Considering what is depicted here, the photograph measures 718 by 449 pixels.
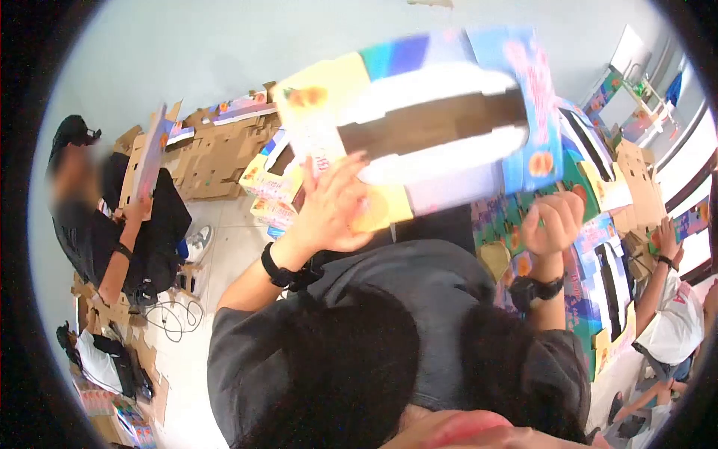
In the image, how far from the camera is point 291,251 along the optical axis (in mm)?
304

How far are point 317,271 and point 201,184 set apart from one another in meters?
1.24

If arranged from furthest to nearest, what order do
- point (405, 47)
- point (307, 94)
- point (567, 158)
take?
point (567, 158)
point (307, 94)
point (405, 47)

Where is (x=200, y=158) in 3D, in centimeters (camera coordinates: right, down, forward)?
(-118.6, -42.7, 115.5)

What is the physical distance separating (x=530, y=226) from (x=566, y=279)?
342 millimetres

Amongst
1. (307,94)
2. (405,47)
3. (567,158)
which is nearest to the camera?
(405,47)

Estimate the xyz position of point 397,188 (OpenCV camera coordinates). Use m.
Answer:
(0.028, -0.046, 0.308)

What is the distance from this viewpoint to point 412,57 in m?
0.23

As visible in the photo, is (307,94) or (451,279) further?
(451,279)

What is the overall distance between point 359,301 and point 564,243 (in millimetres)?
281

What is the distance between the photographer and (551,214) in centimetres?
21.4

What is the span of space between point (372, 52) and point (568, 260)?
57.3 centimetres

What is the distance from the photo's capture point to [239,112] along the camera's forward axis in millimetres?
1229

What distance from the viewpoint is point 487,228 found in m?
0.86

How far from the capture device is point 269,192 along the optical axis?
668 mm

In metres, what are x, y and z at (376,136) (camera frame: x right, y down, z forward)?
(-0.001, -0.142, 0.360)

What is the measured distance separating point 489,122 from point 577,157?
0.28m

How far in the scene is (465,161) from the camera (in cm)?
29.0

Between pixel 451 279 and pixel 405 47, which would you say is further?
pixel 451 279

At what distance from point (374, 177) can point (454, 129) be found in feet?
0.56

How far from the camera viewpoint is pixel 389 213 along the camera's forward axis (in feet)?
1.07

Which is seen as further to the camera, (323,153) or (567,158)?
(567,158)

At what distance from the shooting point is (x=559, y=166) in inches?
10.89
